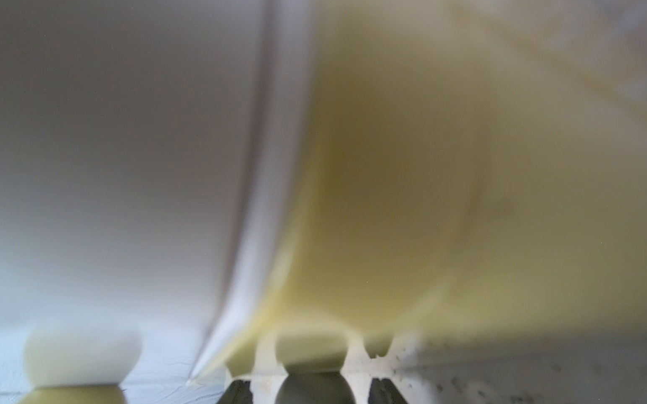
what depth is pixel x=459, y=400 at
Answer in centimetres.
It's about 7.9 cm away.
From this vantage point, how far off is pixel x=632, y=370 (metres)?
It's about 0.051 m away.
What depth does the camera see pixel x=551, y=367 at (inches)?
It's about 2.4 in away.
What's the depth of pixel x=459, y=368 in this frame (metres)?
The depth is 0.080 m.
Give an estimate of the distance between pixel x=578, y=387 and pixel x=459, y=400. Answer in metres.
About 0.031 m apart.
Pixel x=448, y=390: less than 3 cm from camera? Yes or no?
No
